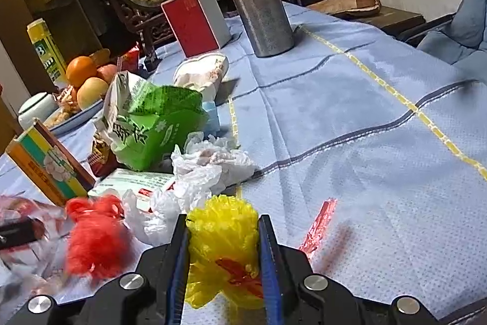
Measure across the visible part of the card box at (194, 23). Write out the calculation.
Physical size ≈ 11.8 cm
Endpoints: (173, 34), (221, 11)
Size in pixels = √((221 - 173)² + (34 - 11)²) = 53 px
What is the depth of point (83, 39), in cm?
307.3
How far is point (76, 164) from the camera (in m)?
0.321
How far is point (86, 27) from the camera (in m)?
3.148
